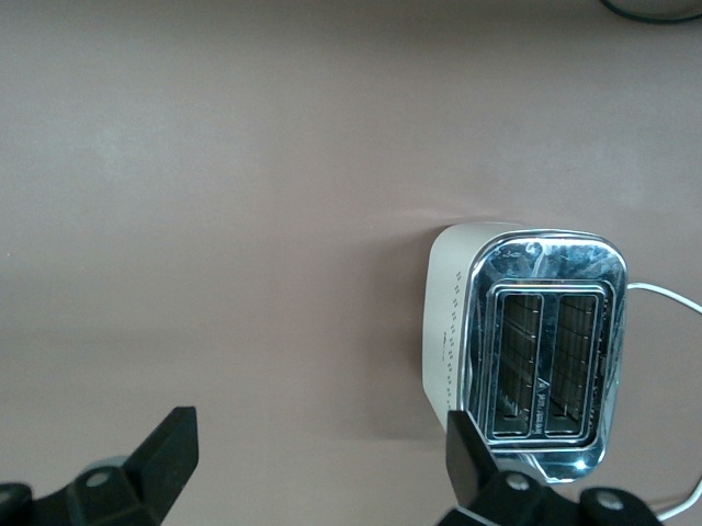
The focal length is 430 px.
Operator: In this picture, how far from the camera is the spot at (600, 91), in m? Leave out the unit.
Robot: 0.538
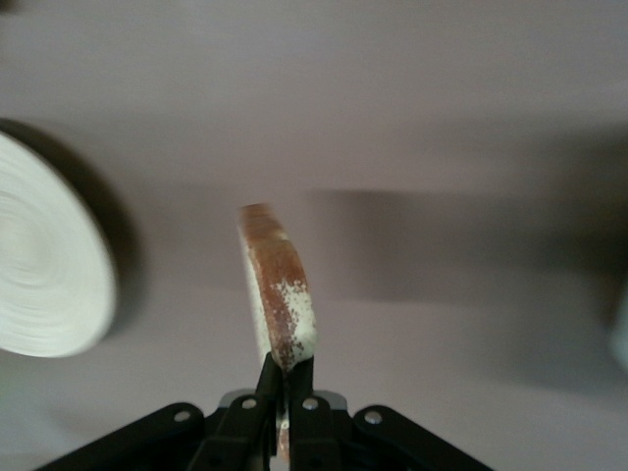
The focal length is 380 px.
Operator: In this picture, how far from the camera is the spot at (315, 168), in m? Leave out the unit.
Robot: 0.356
